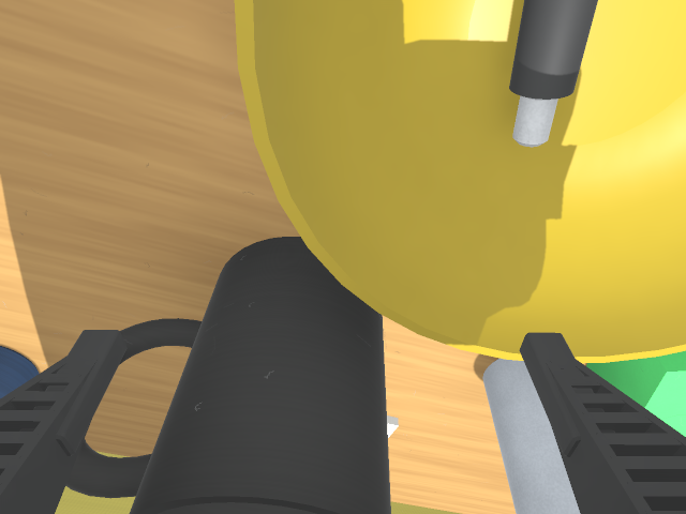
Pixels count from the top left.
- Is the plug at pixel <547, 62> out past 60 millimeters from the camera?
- yep
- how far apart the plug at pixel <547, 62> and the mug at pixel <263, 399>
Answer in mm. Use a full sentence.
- The direct distance between the plug at pixel <547, 62> and the mug at pixel <263, 399> works out to 101 millimeters.
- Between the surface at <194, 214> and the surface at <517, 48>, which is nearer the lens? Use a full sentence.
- Comparing the surface at <517, 48> with the surface at <194, 214>, the nearer to the camera is the surface at <517, 48>.
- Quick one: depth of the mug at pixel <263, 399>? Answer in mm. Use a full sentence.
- In this image, the depth of the mug at pixel <263, 399> is roughly 104 millimeters.
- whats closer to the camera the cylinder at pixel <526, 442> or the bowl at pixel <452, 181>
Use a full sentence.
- Between the cylinder at pixel <526, 442> and the bowl at pixel <452, 181>, the lens is nearest to the bowl.
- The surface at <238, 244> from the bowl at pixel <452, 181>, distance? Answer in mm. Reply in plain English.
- Straight-line distance, the surface at <238, 244> to the bowl at pixel <452, 181>: 77 millimeters.
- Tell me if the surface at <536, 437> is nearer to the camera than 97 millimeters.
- nope
